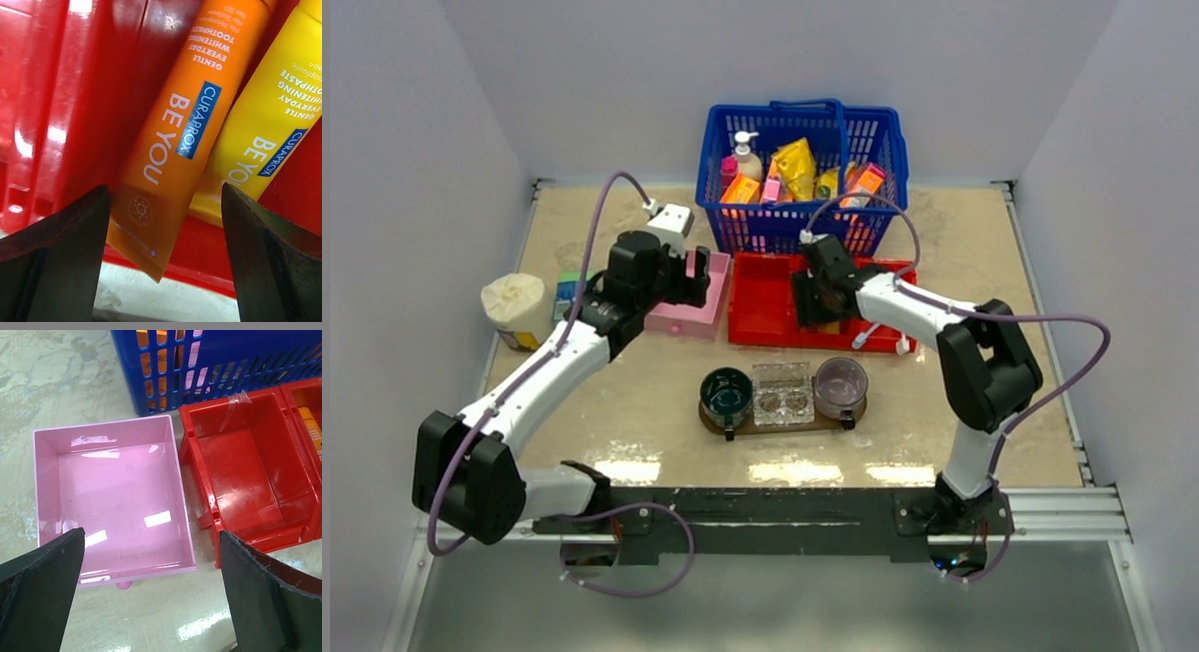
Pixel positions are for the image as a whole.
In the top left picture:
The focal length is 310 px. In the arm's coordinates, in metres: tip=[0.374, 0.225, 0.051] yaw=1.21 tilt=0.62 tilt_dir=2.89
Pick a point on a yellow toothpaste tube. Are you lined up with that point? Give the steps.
Yellow toothpaste tube: at (294, 94)
Where the gripper would land if it went straight down: (163, 191)
Offset right in the image ≈ 0.048 m
Offset up in the image ≈ 0.048 m
Image right, in the arm's axes = (cos(yaw), sin(yaw)) = (cos(1.21), sin(1.21)) = (0.353, 0.936)
Image up, in the arm's axes = (-sin(yaw), cos(yaw)) = (-0.936, 0.353)
Move = offset right × image right + offset up × image up = 0.048 × (0.353, 0.936) + 0.048 × (-0.936, 0.353) = (-0.028, 0.062) m
New position = tip + move = (0.374, 0.225) + (-0.028, 0.062) = (0.346, 0.287) m
Length of the move = √((-0.028)² + 0.062²) = 0.068 m
Lined up (within 0.02 m)? 0.068 ≥ 0.02, so no
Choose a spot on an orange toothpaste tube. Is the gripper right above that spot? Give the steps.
Orange toothpaste tube: at (187, 117)
Where the gripper would land if it went straight down: (163, 191)
Offset right in the image ≈ 0.010 m
Offset up in the image ≈ 0.038 m
Image right, in the arm's axes = (cos(yaw), sin(yaw)) = (cos(1.21), sin(1.21)) = (0.353, 0.936)
Image up, in the arm's axes = (-sin(yaw), cos(yaw)) = (-0.936, 0.353)
Move = offset right × image right + offset up × image up = 0.010 × (0.353, 0.936) + 0.038 × (-0.936, 0.353) = (-0.032, 0.023) m
New position = tip + move = (0.374, 0.225) + (-0.032, 0.023) = (0.342, 0.248) m
Length of the move = √((-0.032)² + 0.023²) = 0.039 m
Lined up (within 0.02 m)? 0.039 ≥ 0.02, so no
